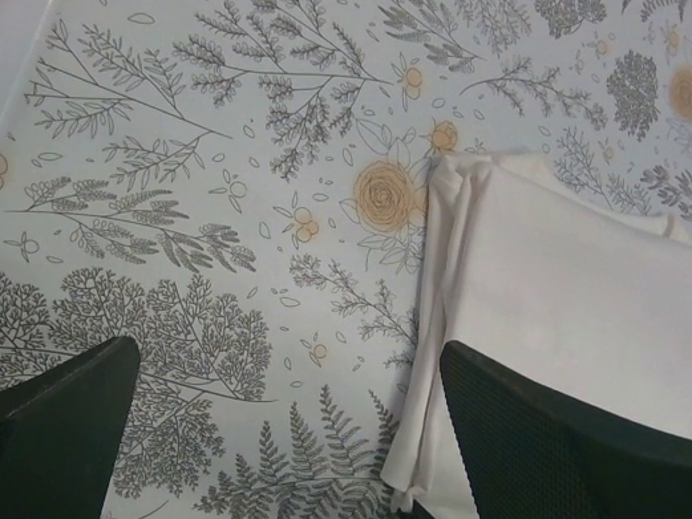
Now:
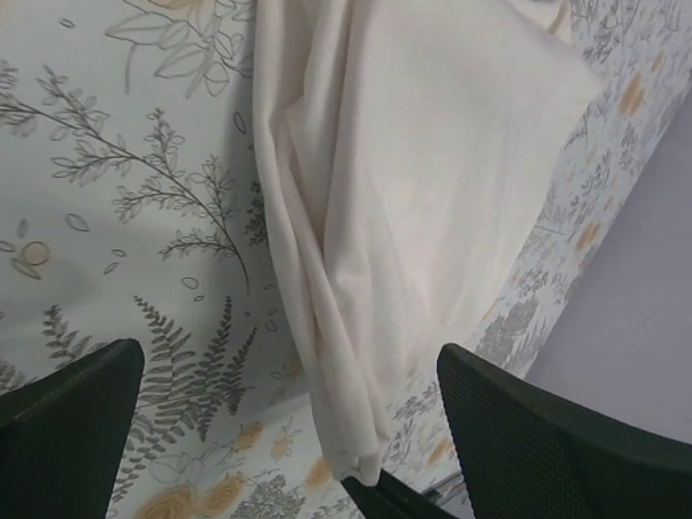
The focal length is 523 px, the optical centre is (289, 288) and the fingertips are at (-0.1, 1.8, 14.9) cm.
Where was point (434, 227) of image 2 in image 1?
[587, 368]
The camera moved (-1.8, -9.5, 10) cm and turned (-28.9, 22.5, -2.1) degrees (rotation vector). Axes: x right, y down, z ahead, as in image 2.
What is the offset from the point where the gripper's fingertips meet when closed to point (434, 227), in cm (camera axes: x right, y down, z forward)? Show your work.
In image 1: (587, 368)
Lens distortion: small
Without the rotation = (587, 368) rotated by (28.9, -22.5, 2.1) degrees = (361, 106)
Disparity in y = 106 - 227 = -121 px
Pixels from centre = 106 - 288 = -182 px
Depth = (focal length * move down - pixels from centre * move ahead) / disparity = (523 * (-9.5) - (-182) * 10) / (-121) = (-4968.5 - (-1820)) / (-121) = -3148.5 / (-121) = 26.0 cm
Right of the camera = (x - centre x) * depth / focal length = (434 - 289) * 26.0 / 523 = 7.2 cm
Down from the camera = (y - centre y) * depth / focal length = (227 - 288) * 26.0 / 523 = -3.0 cm
From the fingertips = (right, down, depth) - fingertips = (7.2, -3.0, 26.0) - (-0.1, 1.8, 14.9) = (7.3, -4.8, 11.1) cm
Is that point where the fingertips would close? no
